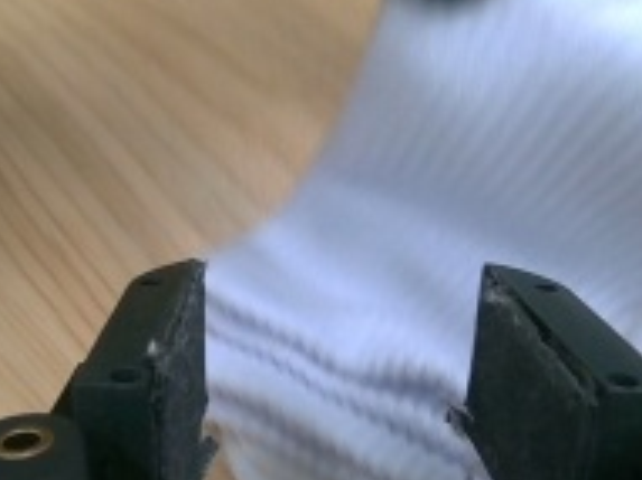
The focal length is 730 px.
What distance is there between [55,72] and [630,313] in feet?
0.520

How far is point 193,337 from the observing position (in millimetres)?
94

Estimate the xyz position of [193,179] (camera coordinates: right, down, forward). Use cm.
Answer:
(-3.2, -1.5, 18.2)

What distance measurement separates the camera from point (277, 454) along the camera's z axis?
4.88 inches

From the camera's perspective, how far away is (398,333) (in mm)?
136

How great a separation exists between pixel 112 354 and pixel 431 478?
61 mm

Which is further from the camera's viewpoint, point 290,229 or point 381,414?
point 290,229

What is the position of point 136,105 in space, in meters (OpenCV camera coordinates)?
(-0.050, -0.036, 0.197)

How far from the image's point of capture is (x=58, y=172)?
7.15 inches

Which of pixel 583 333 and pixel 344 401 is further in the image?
pixel 344 401

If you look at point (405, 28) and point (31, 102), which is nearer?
point (405, 28)

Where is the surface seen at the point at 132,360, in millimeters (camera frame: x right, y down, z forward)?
(-20, 13, 74)

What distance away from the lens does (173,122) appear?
0.634ft

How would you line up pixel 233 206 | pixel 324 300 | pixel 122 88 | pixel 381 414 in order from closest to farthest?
pixel 381 414, pixel 324 300, pixel 233 206, pixel 122 88

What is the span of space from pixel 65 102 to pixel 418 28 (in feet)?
0.352

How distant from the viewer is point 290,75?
0.677 feet

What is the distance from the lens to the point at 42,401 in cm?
14.5

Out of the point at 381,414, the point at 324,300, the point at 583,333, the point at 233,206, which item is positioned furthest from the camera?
the point at 233,206

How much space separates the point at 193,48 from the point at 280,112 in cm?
3.6

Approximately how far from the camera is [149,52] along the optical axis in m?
0.210

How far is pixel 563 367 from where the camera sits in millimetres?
79

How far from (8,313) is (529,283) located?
0.114m

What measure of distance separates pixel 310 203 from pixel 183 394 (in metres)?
0.087
